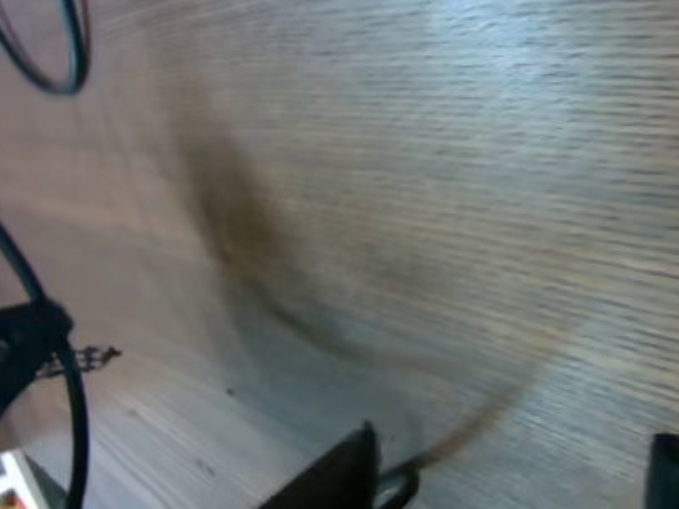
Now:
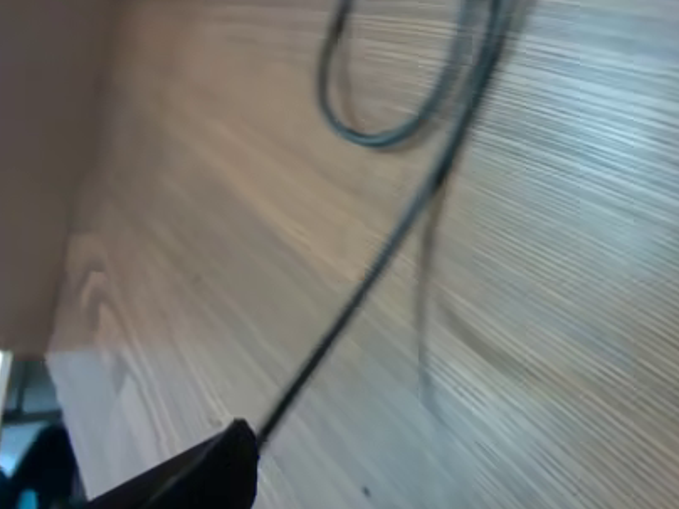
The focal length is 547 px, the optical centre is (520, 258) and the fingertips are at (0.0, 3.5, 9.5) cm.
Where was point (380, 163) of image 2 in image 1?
[83, 102]
